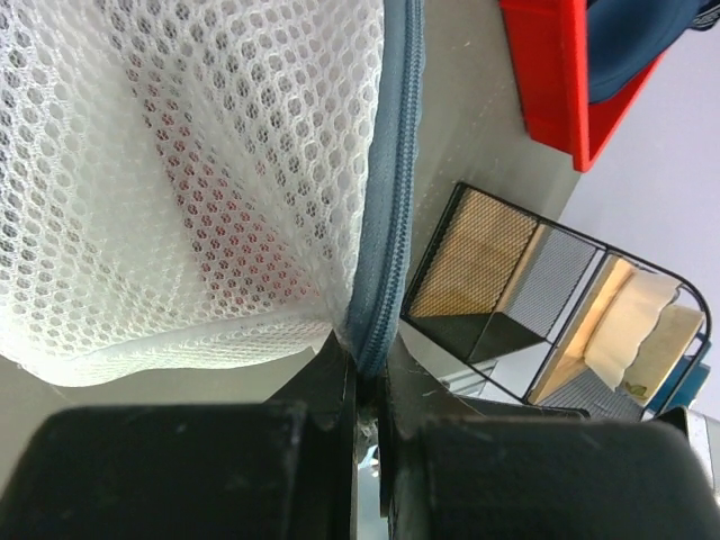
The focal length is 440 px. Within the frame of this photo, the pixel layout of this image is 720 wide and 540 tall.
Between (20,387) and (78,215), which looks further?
(20,387)

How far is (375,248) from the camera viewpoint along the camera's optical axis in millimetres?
93

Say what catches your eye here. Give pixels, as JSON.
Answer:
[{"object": "bra", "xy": [213, 208]}]

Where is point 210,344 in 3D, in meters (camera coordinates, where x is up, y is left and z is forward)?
(-0.028, 0.060, 0.169)

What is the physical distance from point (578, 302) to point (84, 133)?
0.37 meters

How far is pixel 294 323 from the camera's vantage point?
15.9 cm

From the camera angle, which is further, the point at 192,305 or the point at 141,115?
the point at 192,305

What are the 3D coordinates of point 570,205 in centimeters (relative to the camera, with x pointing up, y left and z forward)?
(12.1, -37.8, 80.6)

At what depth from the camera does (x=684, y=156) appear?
71.8 centimetres

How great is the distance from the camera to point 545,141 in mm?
495

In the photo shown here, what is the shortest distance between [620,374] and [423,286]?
21.8 centimetres

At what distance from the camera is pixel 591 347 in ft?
1.54

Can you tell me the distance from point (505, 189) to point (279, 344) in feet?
1.48

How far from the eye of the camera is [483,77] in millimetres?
399

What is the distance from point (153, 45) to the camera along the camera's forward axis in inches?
4.95

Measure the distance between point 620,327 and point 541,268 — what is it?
0.28 m

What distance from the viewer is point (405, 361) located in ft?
0.33

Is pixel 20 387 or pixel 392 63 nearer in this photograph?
pixel 392 63
